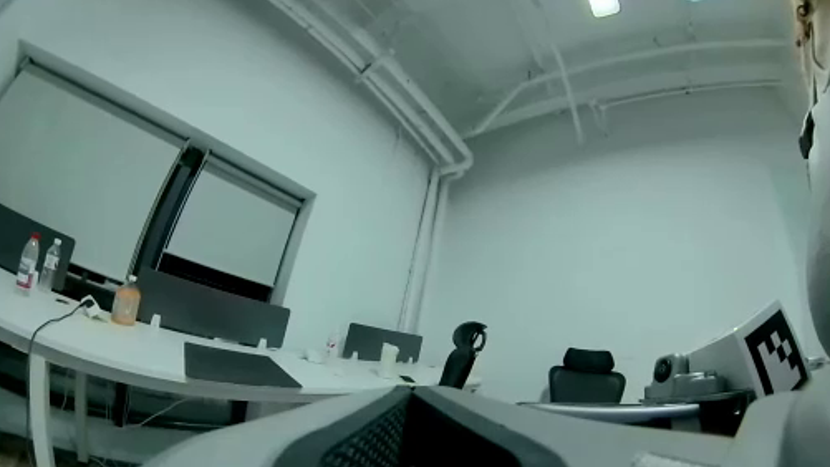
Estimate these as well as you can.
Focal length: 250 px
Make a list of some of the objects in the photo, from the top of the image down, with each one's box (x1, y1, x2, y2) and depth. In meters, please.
1. black desk divider: [138, 268, 290, 348]; 0.938 m
2. black desk divider: [343, 323, 422, 364]; 1.714 m
3. white cup: [379, 343, 399, 379]; 1.314 m
4. black office chair: [548, 348, 626, 404]; 1.374 m

